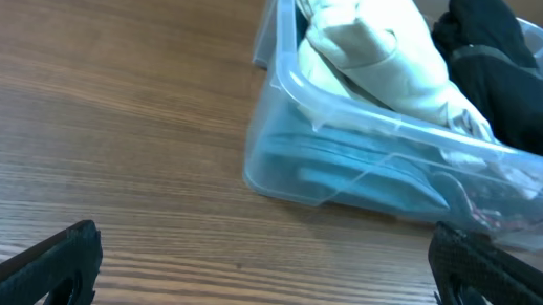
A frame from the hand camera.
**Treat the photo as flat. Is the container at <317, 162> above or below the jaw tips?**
above

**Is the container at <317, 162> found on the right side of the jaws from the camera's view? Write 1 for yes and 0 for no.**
1

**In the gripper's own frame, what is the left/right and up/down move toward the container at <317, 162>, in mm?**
right by 37 millimeters and down by 71 millimeters

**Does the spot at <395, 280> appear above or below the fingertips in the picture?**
below

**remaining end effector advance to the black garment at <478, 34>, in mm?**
268 millimeters

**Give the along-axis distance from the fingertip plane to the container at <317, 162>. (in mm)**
143 millimeters

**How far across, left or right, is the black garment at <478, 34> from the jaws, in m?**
right by 0.210 meters

